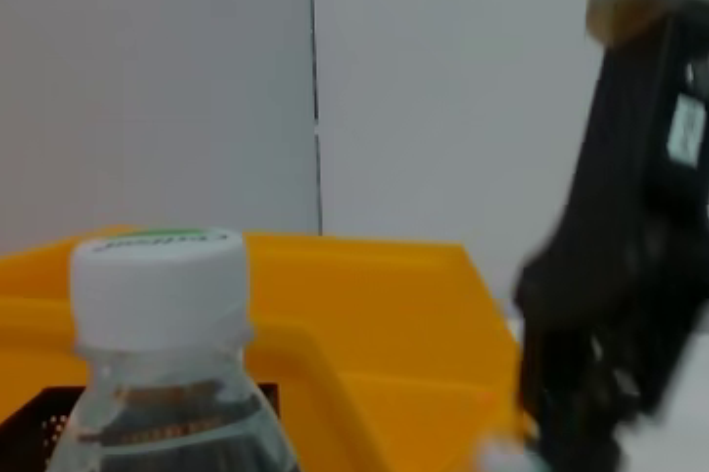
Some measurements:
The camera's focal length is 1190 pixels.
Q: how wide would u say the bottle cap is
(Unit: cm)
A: 3.1 centimeters
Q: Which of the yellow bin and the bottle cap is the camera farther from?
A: The yellow bin
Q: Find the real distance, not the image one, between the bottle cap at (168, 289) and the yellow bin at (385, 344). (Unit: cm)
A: 31.7 centimeters
